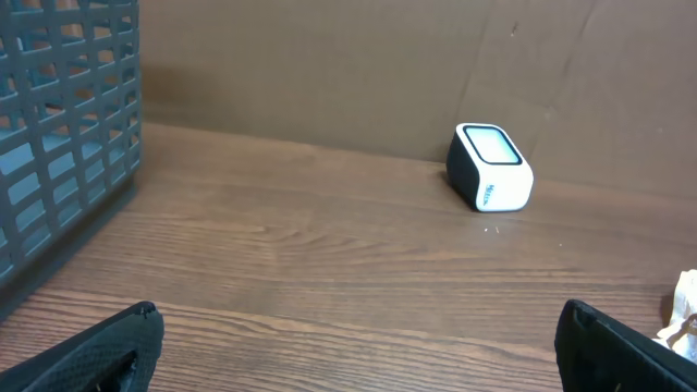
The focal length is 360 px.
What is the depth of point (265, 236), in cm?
38.5
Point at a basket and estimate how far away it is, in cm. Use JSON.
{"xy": [60, 131], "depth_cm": 27.8}
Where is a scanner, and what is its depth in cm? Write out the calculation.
Position in the image: (491, 182)
Opposite edges: (447, 167), (530, 167)
Apparent size = 530 - 447 = 83 px
Actual size: about 11.8 cm
Depth = focal length * actual size / apparent size = 360 * 11.8 / 83 = 51.2 cm
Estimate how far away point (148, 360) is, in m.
0.092
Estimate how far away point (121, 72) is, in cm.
33.4
